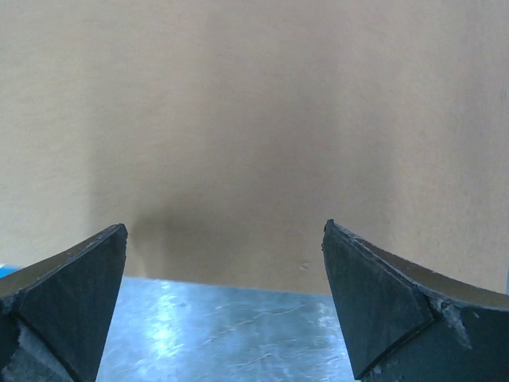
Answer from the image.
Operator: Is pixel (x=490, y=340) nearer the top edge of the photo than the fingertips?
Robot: No
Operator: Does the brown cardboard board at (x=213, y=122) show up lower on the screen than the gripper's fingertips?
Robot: No
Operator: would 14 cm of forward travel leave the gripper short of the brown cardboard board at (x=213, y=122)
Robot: No
